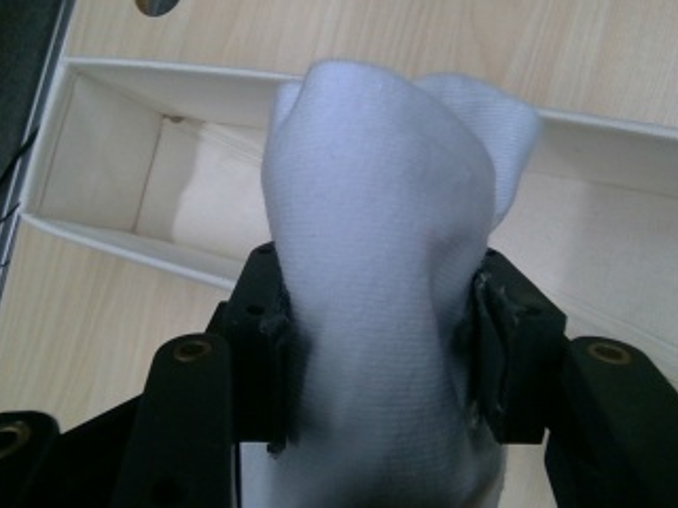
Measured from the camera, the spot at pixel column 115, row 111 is 30cm away.
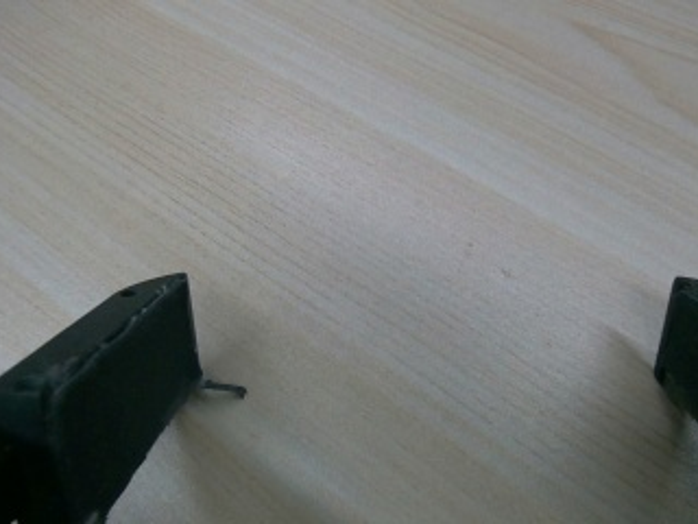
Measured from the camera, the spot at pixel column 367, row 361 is 10cm away.
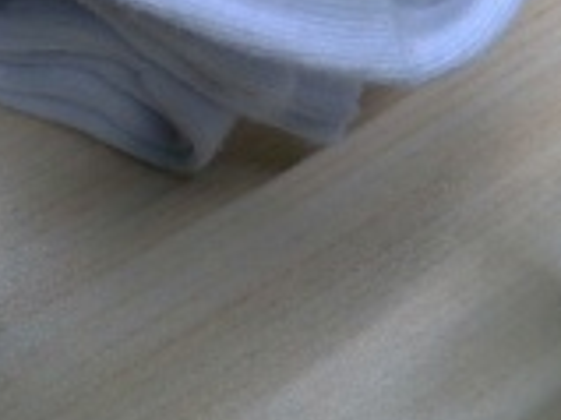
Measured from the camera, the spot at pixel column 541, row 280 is 11cm away.
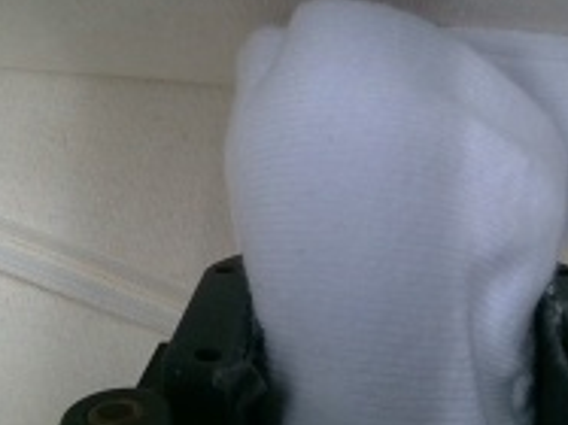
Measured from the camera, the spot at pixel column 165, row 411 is 7cm away.
